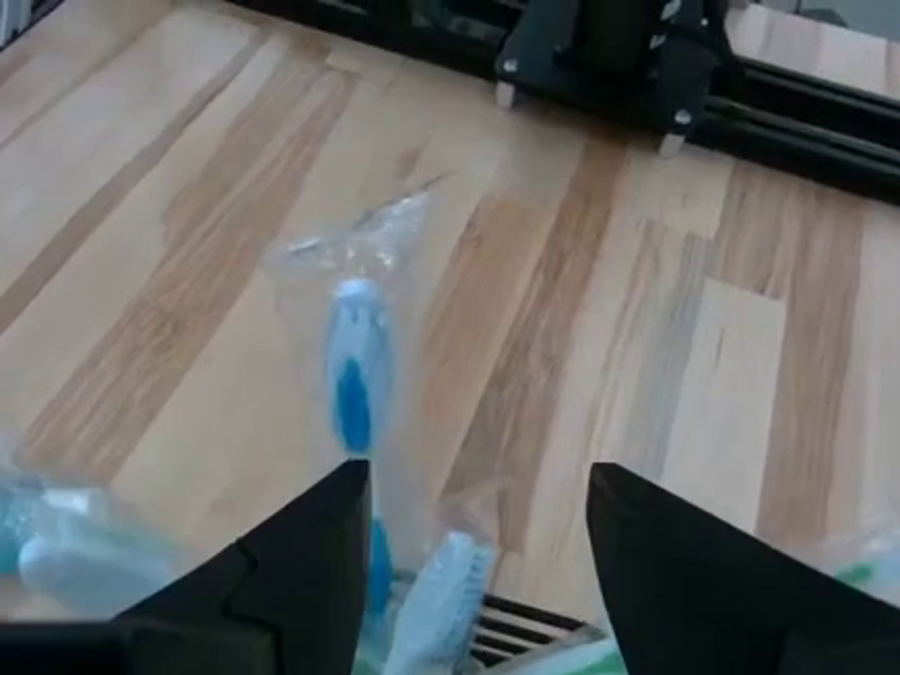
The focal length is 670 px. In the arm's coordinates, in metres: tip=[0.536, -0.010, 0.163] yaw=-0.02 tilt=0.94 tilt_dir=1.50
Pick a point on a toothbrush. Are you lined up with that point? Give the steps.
Toothbrush: pixel (442, 605)
Where the gripper would land if lowered straight down: (445, 581)
Offset right in the picture ≈ -0.001 m
Offset up in the picture ≈ -0.005 m
Picture right, in the arm's axes = (cos(yaw), sin(yaw)) = (cos(-0.02), sin(-0.02)) = (1.000, -0.020)
Picture up, in the arm's axes = (-sin(yaw), cos(yaw)) = (0.020, 1.000)
Move = offset right × picture right + offset up × picture up = -0.001 × (1.000, -0.020) + (-0.005) × (0.020, 1.000) = (-0.001, -0.005) m
Goal = tip + move = (0.536, -0.010) + (-0.001, -0.005) = (0.535, -0.015) m
Length of the move = √((-0.001)² + (-0.005)²) = 0.005 m
Lined up (within 0.02 m)? 0.005 < 0.02, so yes
